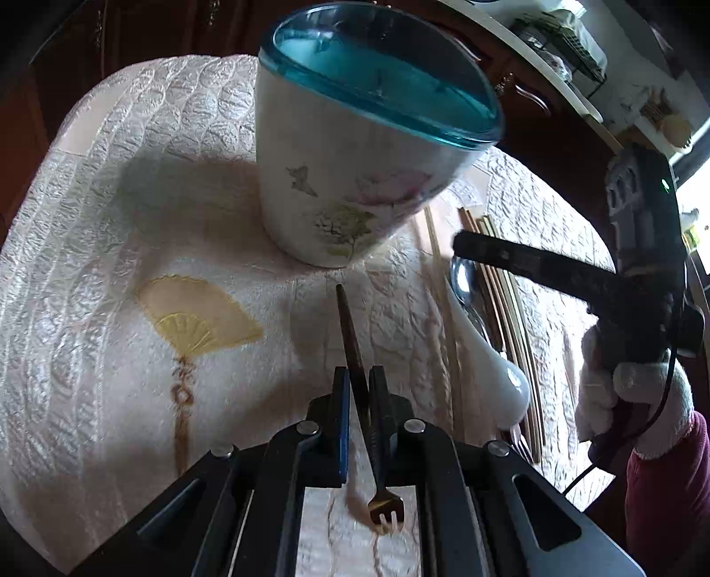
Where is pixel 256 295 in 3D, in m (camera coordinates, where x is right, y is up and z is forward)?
(-0.055, 0.005, 0.145)

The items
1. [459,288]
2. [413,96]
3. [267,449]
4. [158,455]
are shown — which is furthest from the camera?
[459,288]

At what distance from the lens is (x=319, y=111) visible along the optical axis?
70mm

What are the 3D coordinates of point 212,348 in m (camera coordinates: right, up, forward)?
(-0.072, -0.022, 0.124)

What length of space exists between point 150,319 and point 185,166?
11.5 centimetres

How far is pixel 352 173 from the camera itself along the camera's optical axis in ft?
0.304

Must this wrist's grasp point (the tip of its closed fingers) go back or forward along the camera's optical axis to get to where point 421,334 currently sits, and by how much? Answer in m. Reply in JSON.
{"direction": "forward", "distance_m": 0.043}

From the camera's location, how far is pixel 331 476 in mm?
67

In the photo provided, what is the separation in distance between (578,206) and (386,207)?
976mm

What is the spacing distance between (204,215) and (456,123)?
15.8 centimetres

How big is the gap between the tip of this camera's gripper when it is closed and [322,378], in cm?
2.0

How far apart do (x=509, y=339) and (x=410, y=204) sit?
154mm

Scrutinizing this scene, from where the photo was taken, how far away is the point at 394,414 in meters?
0.089

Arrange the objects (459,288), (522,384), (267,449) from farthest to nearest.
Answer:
(459,288), (522,384), (267,449)

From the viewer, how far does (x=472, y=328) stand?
0.609 ft

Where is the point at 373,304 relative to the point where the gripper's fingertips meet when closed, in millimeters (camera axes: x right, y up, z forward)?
(12, 35, 41)

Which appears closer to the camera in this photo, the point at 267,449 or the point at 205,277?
the point at 267,449

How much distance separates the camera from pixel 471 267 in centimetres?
21.8

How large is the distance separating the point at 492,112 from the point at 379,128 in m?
0.082

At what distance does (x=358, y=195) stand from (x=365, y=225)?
0.024 m

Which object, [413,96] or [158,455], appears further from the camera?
[413,96]

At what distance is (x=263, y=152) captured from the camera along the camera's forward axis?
10.6cm

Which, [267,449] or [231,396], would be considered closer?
[267,449]

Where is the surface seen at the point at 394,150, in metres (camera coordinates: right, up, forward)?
(0.013, 0.052, 0.080)

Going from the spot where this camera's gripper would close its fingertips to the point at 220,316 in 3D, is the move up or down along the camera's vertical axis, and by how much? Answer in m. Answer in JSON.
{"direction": "up", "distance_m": 0.029}

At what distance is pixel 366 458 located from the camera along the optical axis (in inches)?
5.10

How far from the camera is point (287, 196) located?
0.384ft
